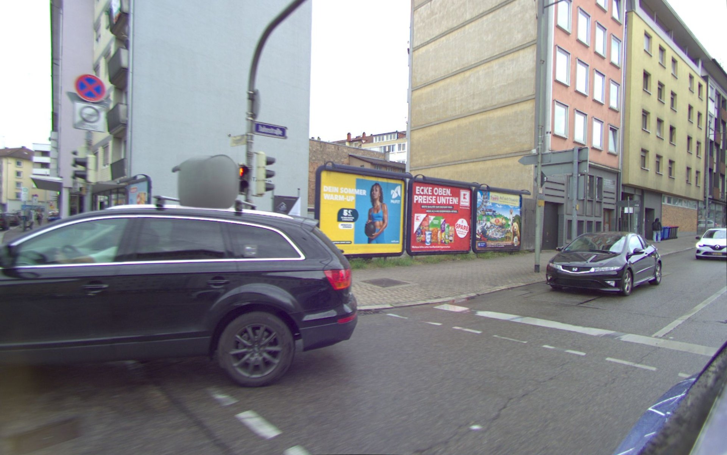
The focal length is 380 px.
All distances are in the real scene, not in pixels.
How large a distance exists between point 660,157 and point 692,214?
11.0m

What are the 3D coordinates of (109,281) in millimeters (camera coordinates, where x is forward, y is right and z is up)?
(3379, -2236, -500)

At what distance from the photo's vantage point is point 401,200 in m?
13.6

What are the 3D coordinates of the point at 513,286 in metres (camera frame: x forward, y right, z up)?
(9.97, 4.10, -1.63)

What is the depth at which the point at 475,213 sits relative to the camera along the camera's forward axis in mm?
16074

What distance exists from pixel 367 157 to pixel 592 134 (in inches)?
1473

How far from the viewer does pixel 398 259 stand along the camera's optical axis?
44.4 ft

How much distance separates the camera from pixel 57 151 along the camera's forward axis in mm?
25521

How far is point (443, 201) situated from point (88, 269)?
13.0 metres

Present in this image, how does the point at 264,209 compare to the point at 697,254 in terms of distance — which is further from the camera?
the point at 697,254

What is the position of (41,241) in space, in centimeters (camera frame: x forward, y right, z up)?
(344, -291, -16)

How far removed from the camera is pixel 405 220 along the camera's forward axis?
13665mm

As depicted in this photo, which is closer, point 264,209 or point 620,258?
point 264,209

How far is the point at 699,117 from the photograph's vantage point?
35149 mm

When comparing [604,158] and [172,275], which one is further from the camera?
[604,158]

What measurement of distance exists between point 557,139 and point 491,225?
7328 mm

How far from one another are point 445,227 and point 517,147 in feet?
28.6

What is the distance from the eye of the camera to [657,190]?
29.8m

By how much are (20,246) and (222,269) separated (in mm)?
1671

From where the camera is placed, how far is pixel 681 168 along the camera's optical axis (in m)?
32.3

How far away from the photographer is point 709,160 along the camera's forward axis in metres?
37.6

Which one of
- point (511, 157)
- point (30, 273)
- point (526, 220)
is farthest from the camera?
point (511, 157)

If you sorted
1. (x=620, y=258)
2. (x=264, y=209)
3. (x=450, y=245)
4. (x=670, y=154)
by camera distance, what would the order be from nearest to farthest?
(x=264, y=209), (x=620, y=258), (x=450, y=245), (x=670, y=154)
